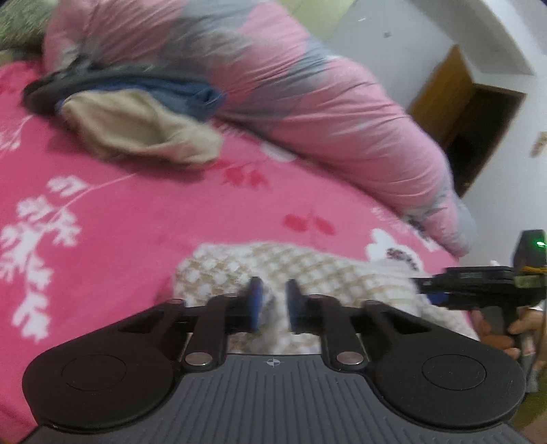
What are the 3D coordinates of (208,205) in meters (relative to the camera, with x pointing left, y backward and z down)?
(0.084, -0.315, -0.024)

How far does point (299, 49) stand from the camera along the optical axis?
488mm

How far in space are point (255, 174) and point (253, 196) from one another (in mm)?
86

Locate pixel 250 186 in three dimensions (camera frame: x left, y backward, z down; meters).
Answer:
(0.042, -0.420, -0.063)

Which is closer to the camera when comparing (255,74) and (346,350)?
(346,350)

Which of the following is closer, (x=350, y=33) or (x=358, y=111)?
(x=358, y=111)

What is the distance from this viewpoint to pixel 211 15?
0.37m

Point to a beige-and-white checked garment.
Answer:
(317, 266)

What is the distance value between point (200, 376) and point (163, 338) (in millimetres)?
23

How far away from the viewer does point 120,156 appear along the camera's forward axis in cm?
27.6

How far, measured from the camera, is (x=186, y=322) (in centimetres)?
8.9

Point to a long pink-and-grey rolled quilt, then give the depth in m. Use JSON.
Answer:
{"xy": [307, 102], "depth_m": 0.546}

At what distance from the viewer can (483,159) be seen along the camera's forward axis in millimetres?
1691

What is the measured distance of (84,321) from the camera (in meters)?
0.12

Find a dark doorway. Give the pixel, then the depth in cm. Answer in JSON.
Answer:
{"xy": [479, 119], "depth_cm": 187.1}

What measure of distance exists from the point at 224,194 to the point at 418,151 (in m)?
0.61

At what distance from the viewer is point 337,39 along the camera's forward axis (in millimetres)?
1901

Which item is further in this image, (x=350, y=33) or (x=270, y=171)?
(x=350, y=33)

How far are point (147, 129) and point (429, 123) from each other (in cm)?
264.4

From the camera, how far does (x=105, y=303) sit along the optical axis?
143mm

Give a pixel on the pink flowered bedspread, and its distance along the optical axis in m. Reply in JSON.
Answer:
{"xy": [102, 239], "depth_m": 0.180}
